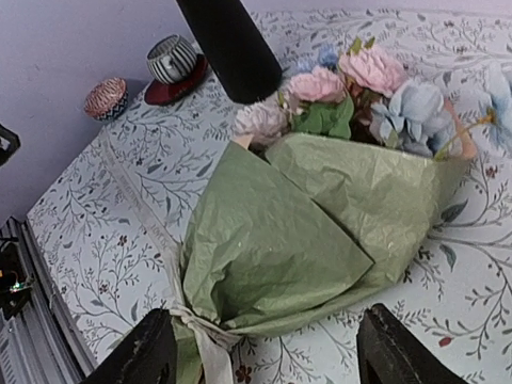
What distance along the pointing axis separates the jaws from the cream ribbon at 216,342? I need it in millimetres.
106
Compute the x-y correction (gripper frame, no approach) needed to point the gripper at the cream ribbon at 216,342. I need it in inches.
1.5 left; 6.9 down
